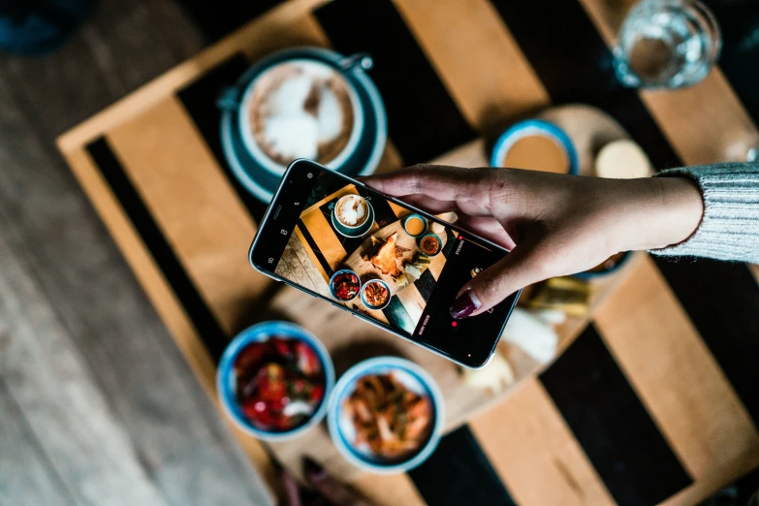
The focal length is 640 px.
Q: What's the actual width across the bowl of red food near (275, 380)?
A. 0.101 m
B. 0.060 m
C. 0.170 m
A: A
Q: Tell me the width of the coffee cup near (301, 112) in the real world.
A. 0.064 m
B. 0.101 m
A: B
Q: How much is the width of the small blue bowl near (231, 378)?
A. 0.049 m
B. 0.101 m
A: B
Q: Confirm or deny: the bowl of fried food near (386, 415) is wider than 0.05 m.
A. No
B. Yes
A: B
Q: Where along the depth axis is the bowl of fried food near (386, 415), counting from the camera?
A. 0.278 m
B. 0.392 m
C. 0.552 m
A: C
Q: Distance of the coffee cup near (301, 112) from the lens?
A. 0.892 m
B. 0.519 m
A: B
